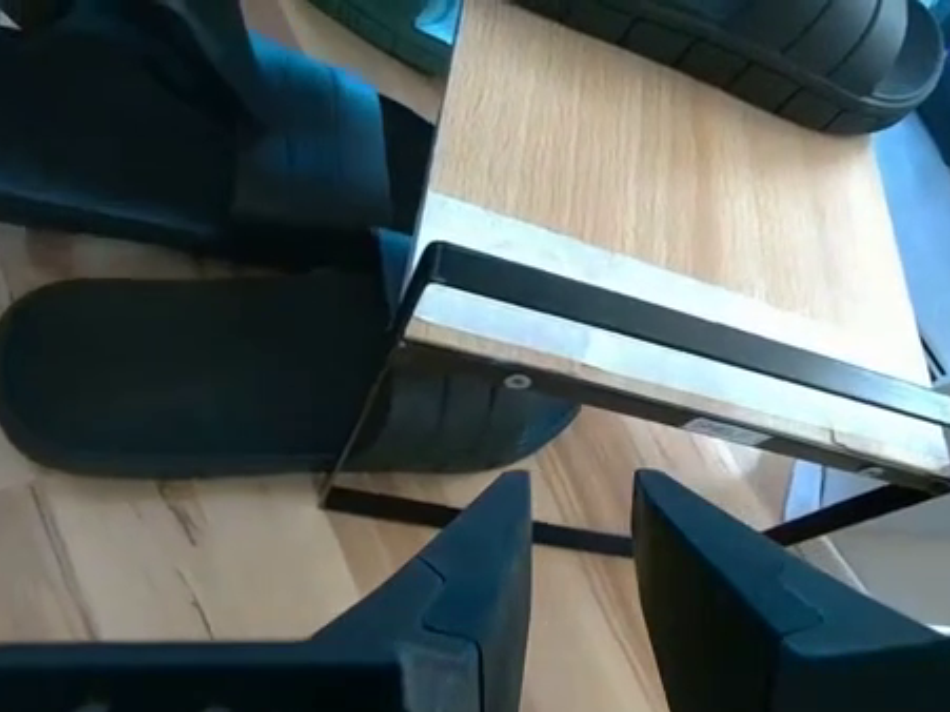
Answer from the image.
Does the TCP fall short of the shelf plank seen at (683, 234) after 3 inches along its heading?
yes

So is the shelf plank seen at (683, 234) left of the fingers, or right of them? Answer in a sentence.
I'd say right.

